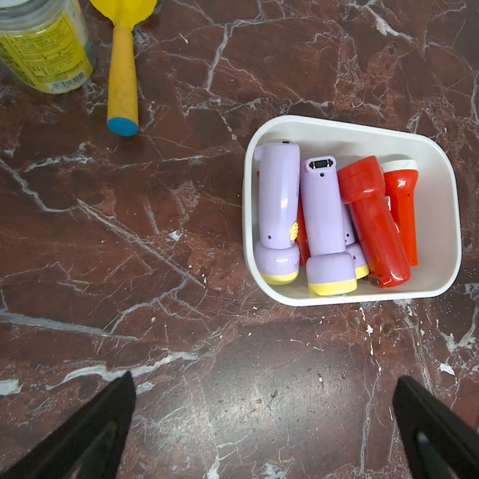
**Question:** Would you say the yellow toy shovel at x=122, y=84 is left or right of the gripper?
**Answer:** Left.

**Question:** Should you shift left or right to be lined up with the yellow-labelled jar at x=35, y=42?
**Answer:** Left.

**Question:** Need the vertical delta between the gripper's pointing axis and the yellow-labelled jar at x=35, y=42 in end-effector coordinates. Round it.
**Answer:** Just 12 cm up.

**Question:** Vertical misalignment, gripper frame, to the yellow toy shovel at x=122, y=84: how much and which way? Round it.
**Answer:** Go 10 cm up.

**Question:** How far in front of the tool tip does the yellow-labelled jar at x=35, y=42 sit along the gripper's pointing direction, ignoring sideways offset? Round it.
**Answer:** That'd be 18 cm.

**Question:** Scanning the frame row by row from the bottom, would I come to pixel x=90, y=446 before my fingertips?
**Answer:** Yes.

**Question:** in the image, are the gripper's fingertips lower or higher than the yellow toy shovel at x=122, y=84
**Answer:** In the image, the gripper's fingertips appear lower than the yellow toy shovel at x=122, y=84.

